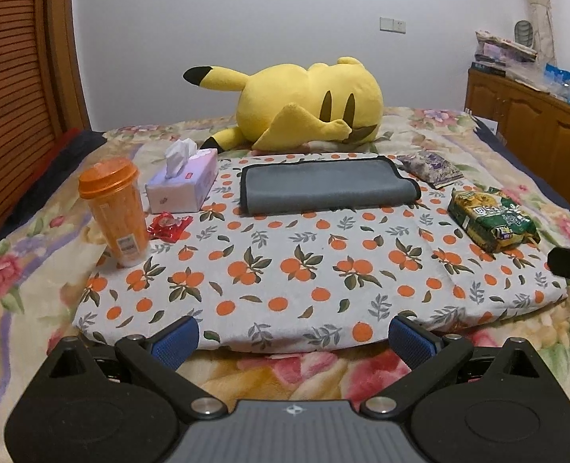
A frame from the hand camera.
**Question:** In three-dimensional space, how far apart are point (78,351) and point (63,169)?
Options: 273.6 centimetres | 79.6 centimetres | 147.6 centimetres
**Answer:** 79.6 centimetres

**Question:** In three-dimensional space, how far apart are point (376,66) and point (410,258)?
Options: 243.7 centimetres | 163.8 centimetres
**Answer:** 163.8 centimetres

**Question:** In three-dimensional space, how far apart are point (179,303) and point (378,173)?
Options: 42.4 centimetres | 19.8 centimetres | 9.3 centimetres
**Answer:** 42.4 centimetres

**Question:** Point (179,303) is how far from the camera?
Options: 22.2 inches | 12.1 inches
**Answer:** 12.1 inches

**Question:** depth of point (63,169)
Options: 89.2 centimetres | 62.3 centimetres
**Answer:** 62.3 centimetres

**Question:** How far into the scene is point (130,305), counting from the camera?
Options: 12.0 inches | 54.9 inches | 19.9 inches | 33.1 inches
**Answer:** 12.0 inches

